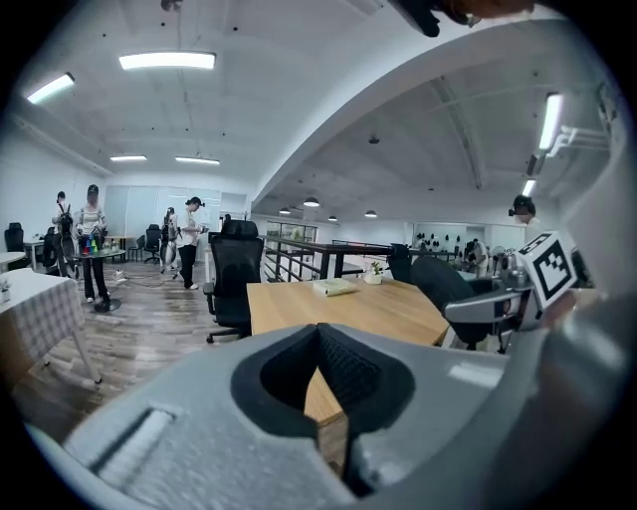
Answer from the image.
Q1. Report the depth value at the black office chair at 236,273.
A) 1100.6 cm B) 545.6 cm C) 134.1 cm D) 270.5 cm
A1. C) 134.1 cm

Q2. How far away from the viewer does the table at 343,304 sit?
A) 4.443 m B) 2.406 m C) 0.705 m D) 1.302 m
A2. C) 0.705 m

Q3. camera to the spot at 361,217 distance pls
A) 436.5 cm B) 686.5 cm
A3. B) 686.5 cm

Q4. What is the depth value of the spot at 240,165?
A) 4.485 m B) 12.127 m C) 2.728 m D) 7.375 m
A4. A) 4.485 m

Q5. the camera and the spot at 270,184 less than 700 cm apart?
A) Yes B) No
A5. A) Yes

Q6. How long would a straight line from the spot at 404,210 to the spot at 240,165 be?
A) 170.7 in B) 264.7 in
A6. B) 264.7 in

